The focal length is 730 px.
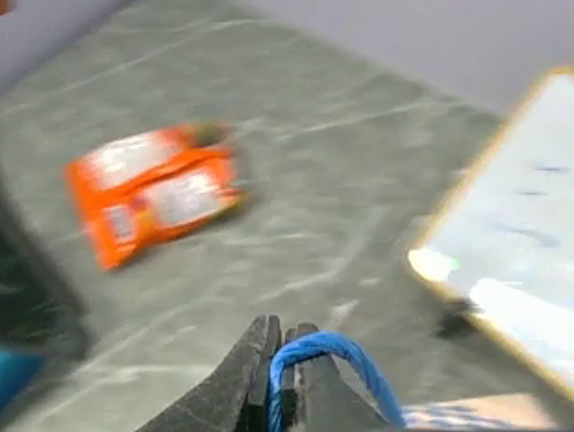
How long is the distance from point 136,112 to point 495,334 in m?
0.466

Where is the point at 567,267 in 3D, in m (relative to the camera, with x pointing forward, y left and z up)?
(0.551, -0.216, -0.040)

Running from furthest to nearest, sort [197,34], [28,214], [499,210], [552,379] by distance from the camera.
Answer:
[197,34], [28,214], [499,210], [552,379]

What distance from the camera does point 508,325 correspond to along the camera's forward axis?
1.843ft

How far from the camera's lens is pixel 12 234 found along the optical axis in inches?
11.53

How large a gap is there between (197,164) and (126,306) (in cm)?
15.3

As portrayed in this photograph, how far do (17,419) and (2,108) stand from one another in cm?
39.8

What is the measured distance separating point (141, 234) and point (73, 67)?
12.13 inches

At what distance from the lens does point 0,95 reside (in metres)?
0.869

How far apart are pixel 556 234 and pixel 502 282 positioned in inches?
2.20

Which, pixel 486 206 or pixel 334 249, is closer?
pixel 486 206

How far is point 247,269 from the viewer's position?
666 millimetres

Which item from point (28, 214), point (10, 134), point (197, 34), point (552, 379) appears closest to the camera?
point (552, 379)

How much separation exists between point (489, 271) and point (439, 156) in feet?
0.602

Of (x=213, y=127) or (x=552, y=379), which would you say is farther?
(x=213, y=127)

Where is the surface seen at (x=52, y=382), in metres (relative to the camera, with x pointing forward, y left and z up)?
(0.613, 0.197, -0.141)

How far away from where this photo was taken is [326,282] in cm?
64.7

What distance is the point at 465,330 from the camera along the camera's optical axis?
0.600m

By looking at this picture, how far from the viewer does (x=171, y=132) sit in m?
0.740

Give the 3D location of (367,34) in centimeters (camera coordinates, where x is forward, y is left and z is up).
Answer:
(82.1, -9.1, 20.2)

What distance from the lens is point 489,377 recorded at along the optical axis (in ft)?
1.877

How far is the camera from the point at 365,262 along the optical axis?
0.656 metres

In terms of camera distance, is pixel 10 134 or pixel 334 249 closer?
pixel 334 249
